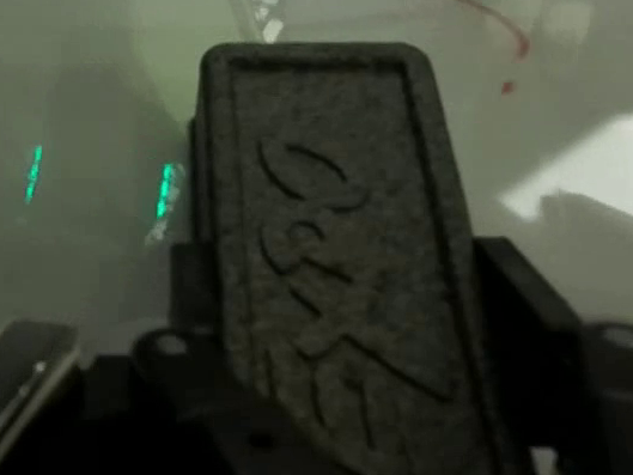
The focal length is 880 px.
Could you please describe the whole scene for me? A grey block with a raised border and dark line markings fills the middle of the view, with dark gripper parts around its lower end. Behind it is a pale, shiny surface with green and white reflections. A red mark is visible near the top right.
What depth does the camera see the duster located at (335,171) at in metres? 0.169 meters
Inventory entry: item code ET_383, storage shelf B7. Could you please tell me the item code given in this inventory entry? ET_383
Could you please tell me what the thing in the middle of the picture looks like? A grey, rounded-corner block with dark markings
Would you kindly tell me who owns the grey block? I'm sorry, but the photo can't show who owns it.
